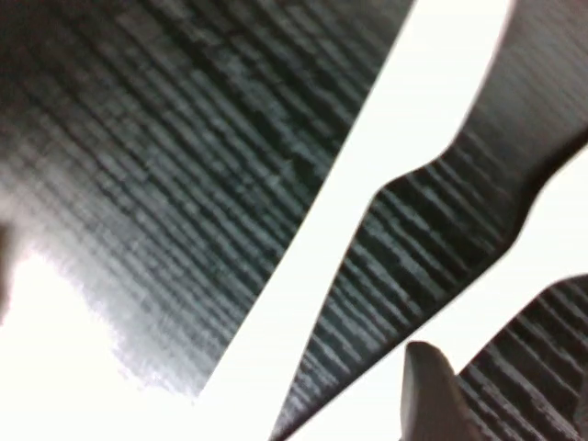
For this image, determine the depth of the point at [438, 328].
A) 6 inches
B) 4 inches
A
What's the as-the-crow-flies distance from the point at [366, 222] to the point at [48, 96]?
A) 4 inches
B) 6 inches
A
From this vantage point, how far off is the point at [222, 194]?
A) 6 inches
B) 4 inches
A
Please report the distance between the lens and the point at [320, 219].
A) 4 inches
B) 2 inches
C) 9 inches
D) 6 inches
D
I want to know how far the point at [48, 96] is from the camera.
A) 12 inches
B) 6 inches
C) 3 inches
B
What's the depth to the point at [366, 222]?
A) 6 inches
B) 3 inches
C) 11 inches
A
How far is the point at [217, 316] from where the picture was taken?
A) 4 inches
B) 6 inches
C) 9 inches
B
How far from the camera would you say the point at [124, 309] is?
A) 4 inches
B) 6 inches
B
